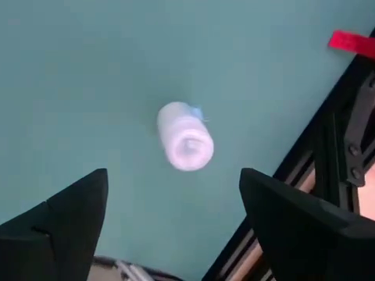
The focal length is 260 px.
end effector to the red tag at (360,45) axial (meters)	0.106
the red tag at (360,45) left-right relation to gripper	right
